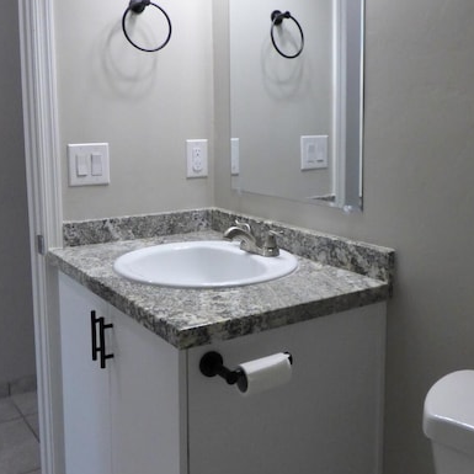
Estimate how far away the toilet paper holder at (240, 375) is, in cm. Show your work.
Edges: (199, 372), (291, 373)
True size ~ 16.5 cm
Size in the image = sqrt((291 - 199)**2 + (373 - 372)**2) = 92 px
Focal length ~ 610 px
Distance from the camera = focal length * true size / size in the image = 610 * 16.5 / 92 = 109.4 cm
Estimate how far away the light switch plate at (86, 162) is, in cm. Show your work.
Edges: (88, 143), (88, 186)
True size ~ 12.2 cm
Size in the image = 186 - 143 = 43 px
Distance from the camera = focal length * true size / size in the image = 610 * 12.2 / 43 = 173.1 cm
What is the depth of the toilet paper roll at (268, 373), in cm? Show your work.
Edges: (238, 381), (292, 366)
True size ~ 9.7 cm
Size in the image = sqrt((292 - 238)**2 + (381 - 366)**2) = 56 px
Distance from the camera = focal length * true size / size in the image = 610 * 9.7 / 56 = 105.7 cm
